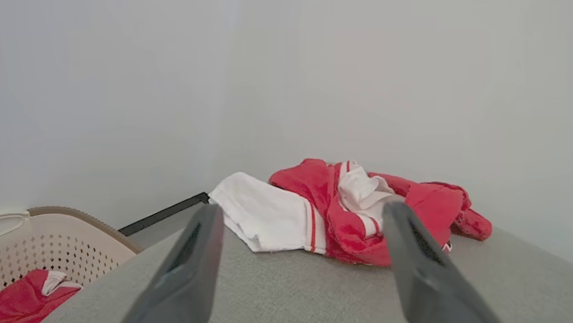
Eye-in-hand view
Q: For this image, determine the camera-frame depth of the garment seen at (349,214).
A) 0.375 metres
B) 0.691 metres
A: A
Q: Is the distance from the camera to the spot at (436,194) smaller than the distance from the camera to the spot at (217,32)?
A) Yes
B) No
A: A
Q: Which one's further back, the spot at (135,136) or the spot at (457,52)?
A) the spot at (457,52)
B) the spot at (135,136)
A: B
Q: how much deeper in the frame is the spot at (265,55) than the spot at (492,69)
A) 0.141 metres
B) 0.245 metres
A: B
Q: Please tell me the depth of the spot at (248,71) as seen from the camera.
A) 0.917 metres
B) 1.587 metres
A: A
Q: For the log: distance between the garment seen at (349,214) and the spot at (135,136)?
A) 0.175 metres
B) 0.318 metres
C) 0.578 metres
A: C
